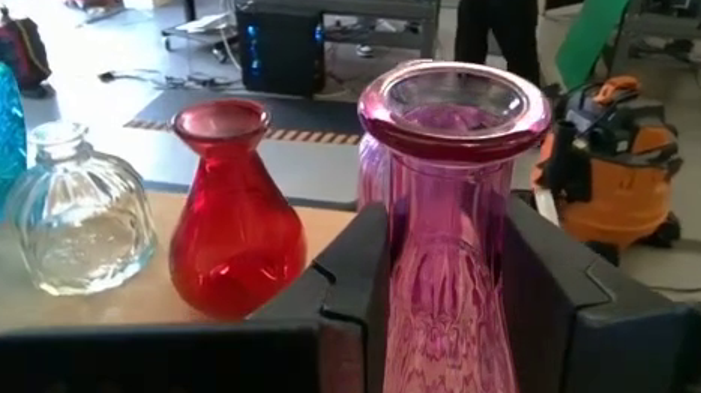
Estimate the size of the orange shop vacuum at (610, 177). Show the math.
Physical size: about 57.0 cm
Opposite edges: (583, 87), (631, 244)
Apparent size = sqrt((631 - 583)^2 + (244 - 87)^2) = 164 px
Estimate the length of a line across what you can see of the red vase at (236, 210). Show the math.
Physical size: about 5.3 cm
Opposite edges: (183, 210), (291, 210)
Apparent size = 291 - 183 = 108 px
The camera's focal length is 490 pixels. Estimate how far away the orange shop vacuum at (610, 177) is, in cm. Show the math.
Distance = focal length * physical size / apparent size = 490 * 57.0 / 164 = 170.3 cm
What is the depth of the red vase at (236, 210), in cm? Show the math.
Distance = focal length * physical size / apparent size = 490 * 5.3 / 108 = 24.0 cm
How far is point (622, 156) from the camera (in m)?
1.582
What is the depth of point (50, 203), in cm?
24.6
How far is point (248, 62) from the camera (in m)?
2.963
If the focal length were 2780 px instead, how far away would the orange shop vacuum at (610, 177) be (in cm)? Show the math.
Distance = focal length * physical size / apparent size = 2780 * 57.0 / 164 = 966.2 cm
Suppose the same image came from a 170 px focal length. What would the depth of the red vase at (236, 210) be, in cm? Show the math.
Distance = focal length * physical size / apparent size = 170 * 5.3 / 108 = 8.3 cm
